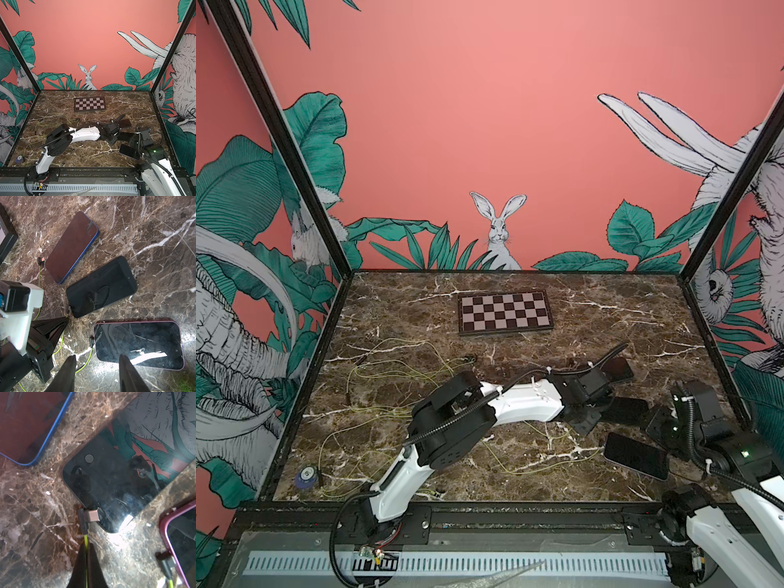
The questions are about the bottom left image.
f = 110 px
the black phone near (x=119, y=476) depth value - 97 millimeters
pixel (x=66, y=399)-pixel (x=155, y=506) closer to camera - pixel (x=66, y=399)
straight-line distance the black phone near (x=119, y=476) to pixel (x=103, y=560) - 72 millimeters
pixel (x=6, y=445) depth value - 79 millimeters
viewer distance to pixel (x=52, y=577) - 94 millimeters
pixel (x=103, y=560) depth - 102 millimeters
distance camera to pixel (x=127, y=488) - 99 millimeters
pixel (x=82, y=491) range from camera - 89 millimeters
